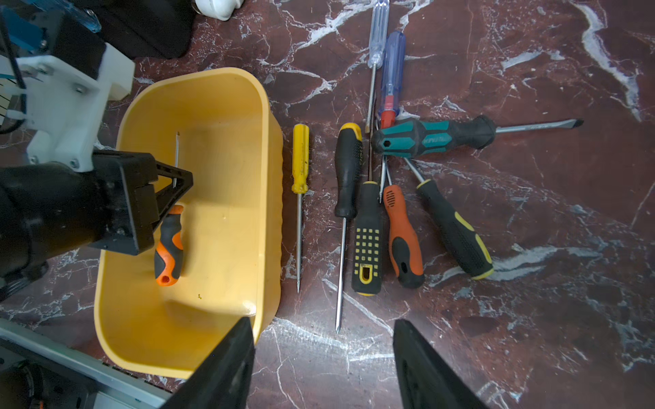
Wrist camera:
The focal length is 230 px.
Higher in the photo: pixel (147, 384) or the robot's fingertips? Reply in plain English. The robot's fingertips are higher in the photo.
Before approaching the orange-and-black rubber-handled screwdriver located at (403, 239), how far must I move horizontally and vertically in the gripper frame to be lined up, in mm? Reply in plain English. To center the orange-and-black rubber-handled screwdriver located at (403, 239) on the tool axis, the gripper moves 68 mm to the right and 26 mm down.
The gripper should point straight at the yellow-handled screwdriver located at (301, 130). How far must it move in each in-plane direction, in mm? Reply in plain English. Move 23 mm to the left and 43 mm up.
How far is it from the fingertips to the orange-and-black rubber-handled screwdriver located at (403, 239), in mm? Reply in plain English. It measures 122 mm.
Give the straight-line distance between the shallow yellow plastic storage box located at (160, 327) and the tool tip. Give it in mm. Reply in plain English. roughly 216 mm
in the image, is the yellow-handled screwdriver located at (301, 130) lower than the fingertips No.
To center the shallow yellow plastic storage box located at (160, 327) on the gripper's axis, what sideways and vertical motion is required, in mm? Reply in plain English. Aligning the claw with the shallow yellow plastic storage box located at (160, 327) in the gripper's own frame takes 160 mm to the left and 117 mm down.
